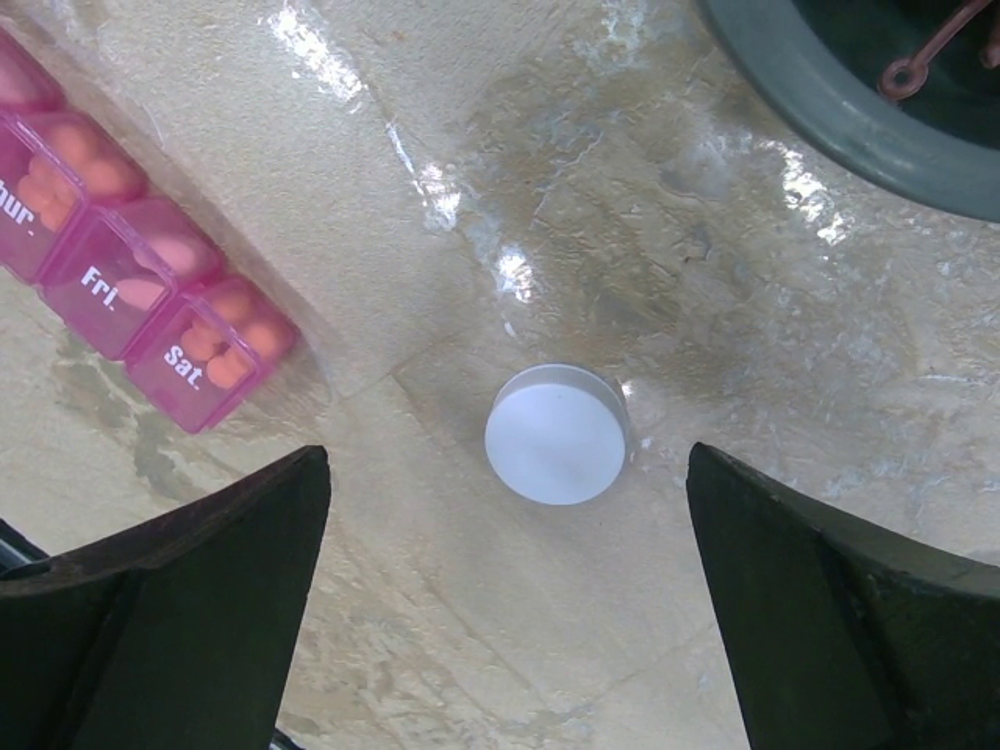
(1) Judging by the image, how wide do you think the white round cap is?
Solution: Probably around 3.8cm.
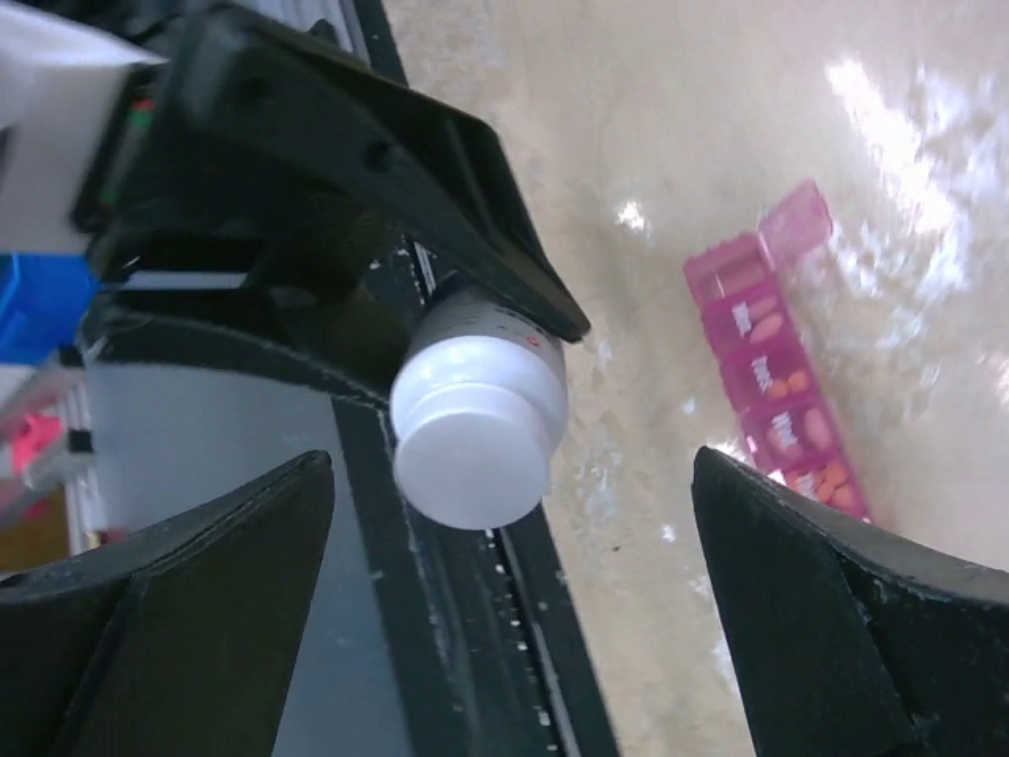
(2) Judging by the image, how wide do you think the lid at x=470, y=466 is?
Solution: Probably around 3.7cm.
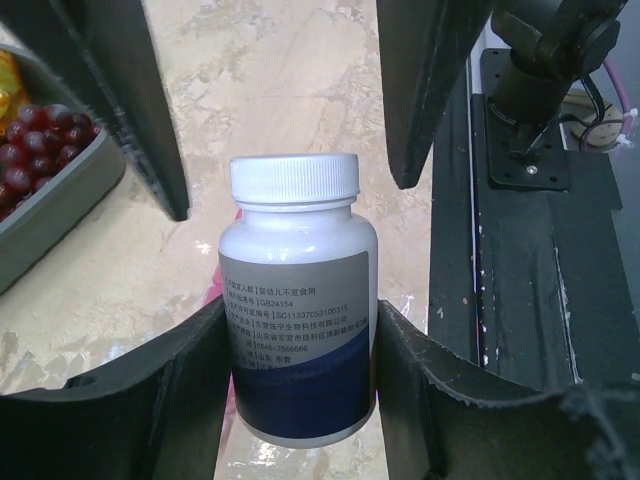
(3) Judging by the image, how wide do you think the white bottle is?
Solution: Probably around 4.6cm.
